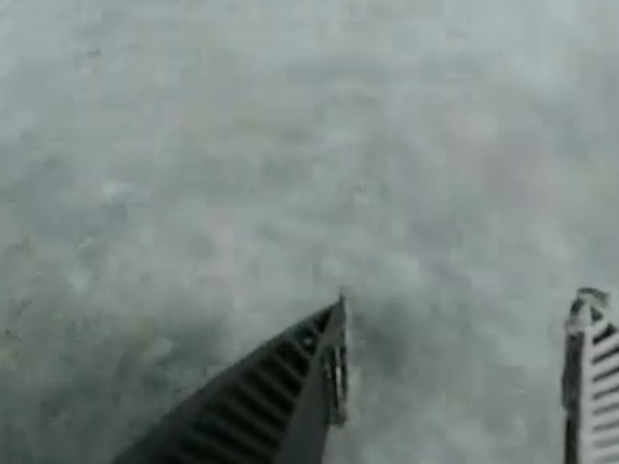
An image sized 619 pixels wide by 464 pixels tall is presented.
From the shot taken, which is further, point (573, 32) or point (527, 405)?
point (573, 32)

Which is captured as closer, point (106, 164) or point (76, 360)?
point (76, 360)

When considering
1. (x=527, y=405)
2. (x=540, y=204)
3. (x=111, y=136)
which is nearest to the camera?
(x=527, y=405)

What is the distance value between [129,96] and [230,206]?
60 millimetres

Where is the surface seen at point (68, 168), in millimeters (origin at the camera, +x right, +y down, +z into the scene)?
(-76, -20, 247)

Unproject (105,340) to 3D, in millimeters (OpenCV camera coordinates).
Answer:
(-56, 30, 216)

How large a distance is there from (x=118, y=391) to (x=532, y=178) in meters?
0.13

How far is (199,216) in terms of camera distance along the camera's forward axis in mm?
227

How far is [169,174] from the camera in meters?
0.24

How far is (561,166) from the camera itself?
0.21m

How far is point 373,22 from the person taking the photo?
9.75 inches

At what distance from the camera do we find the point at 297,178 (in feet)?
0.74

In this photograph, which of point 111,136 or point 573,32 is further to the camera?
point 111,136

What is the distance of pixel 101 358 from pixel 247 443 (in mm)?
125

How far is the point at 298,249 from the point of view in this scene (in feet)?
0.70

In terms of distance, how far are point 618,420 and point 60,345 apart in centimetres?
16.6

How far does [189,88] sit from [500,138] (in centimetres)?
10.4

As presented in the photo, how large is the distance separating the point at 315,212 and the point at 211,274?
1.35 inches

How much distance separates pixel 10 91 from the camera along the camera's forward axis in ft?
0.88

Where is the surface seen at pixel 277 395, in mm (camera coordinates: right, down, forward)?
(-5, 24, 110)

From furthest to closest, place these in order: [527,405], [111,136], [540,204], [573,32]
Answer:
1. [111,136]
2. [573,32]
3. [540,204]
4. [527,405]

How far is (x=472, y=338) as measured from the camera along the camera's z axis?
18.9 centimetres

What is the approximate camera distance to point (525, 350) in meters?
0.18
